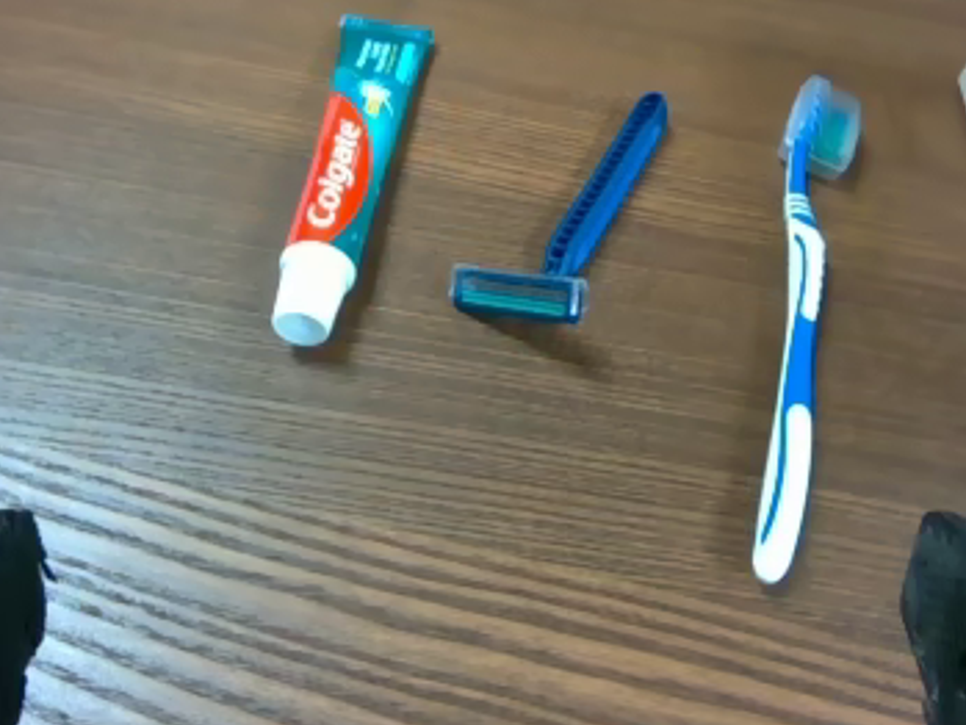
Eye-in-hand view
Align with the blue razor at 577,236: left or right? right
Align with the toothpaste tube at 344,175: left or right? left
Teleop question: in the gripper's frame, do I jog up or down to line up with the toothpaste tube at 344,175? down
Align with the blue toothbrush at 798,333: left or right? right
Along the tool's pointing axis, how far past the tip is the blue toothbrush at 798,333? 14.9 centimeters
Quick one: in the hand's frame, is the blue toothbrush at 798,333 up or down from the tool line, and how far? down 6.6 centimeters
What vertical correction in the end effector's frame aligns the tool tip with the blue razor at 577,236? down 5.0 centimeters
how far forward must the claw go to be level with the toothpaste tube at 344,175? 18.1 centimeters
